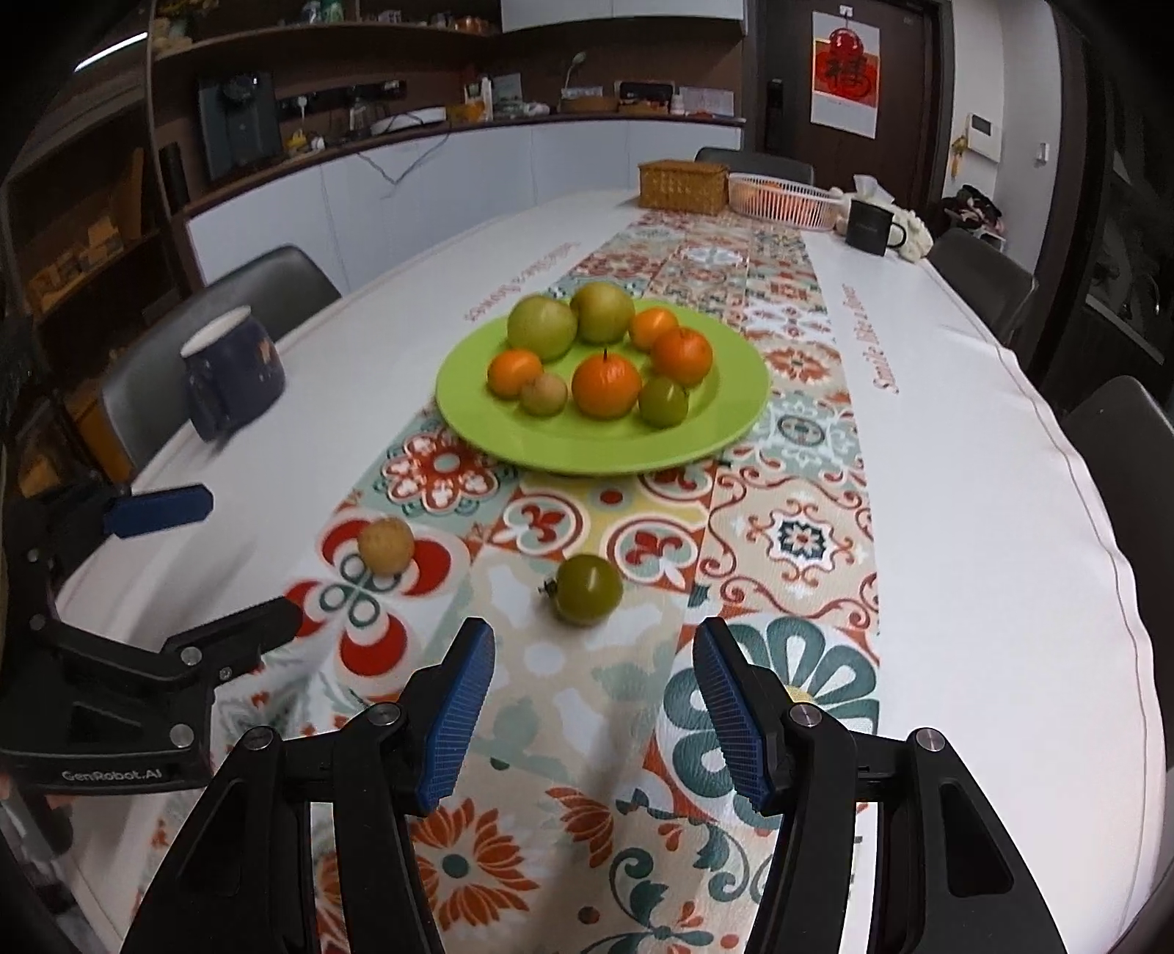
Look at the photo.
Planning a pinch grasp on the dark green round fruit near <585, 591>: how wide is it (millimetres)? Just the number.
28
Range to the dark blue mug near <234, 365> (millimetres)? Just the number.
266
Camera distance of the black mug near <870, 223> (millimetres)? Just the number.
583
